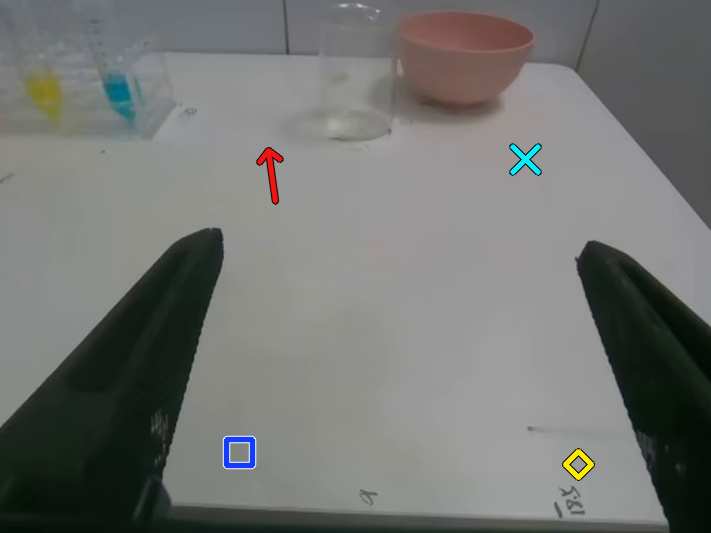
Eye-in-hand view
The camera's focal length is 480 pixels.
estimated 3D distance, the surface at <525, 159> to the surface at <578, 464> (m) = 0.30
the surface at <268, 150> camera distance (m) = 0.46
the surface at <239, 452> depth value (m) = 0.23
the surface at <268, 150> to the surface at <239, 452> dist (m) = 0.30
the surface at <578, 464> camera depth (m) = 0.23
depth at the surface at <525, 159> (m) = 0.45
